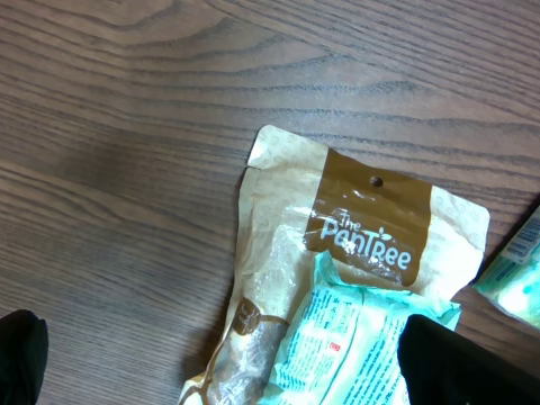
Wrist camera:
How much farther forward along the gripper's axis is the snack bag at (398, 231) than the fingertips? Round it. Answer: Estimated 4 in.
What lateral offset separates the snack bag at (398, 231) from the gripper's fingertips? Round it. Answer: My estimate is 4 in right.
